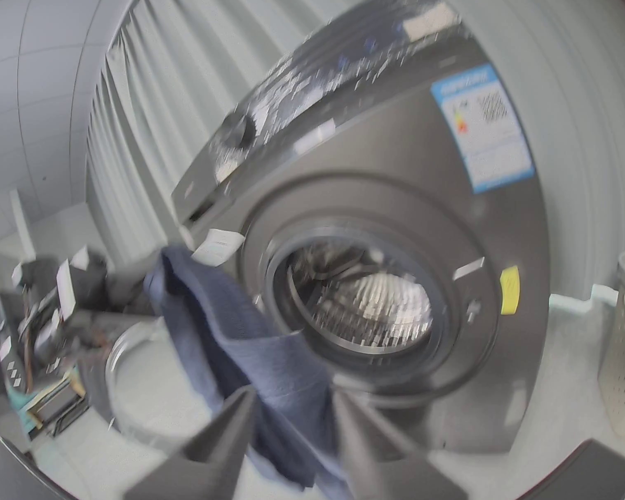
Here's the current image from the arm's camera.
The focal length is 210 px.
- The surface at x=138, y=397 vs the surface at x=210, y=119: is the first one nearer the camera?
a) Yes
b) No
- a) Yes
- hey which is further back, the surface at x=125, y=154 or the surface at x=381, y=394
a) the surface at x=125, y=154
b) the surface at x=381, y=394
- a) the surface at x=125, y=154
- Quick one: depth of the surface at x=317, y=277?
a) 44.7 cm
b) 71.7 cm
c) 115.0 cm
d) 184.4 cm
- b) 71.7 cm
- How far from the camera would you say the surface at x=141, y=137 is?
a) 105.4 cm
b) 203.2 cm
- a) 105.4 cm
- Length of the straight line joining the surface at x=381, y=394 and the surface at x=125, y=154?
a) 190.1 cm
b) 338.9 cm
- a) 190.1 cm
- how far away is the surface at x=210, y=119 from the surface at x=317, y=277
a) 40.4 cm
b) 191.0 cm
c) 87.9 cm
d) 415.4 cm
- c) 87.9 cm
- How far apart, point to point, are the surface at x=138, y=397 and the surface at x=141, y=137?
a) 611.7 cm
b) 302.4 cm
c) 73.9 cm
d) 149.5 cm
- d) 149.5 cm
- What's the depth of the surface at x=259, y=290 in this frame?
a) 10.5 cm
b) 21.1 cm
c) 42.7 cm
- c) 42.7 cm
